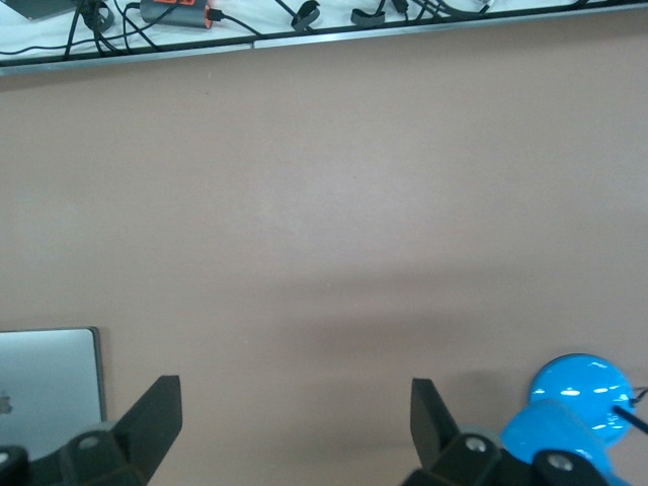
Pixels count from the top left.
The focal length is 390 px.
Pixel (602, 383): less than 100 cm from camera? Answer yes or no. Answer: yes
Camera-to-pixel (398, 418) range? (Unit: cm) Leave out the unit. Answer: 56.9
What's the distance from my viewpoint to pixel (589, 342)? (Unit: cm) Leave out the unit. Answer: 55.1
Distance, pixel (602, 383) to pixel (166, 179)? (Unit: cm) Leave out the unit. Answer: 68.7
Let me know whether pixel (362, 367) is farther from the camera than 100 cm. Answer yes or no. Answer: no
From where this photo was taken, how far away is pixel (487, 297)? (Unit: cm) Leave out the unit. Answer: 55.7
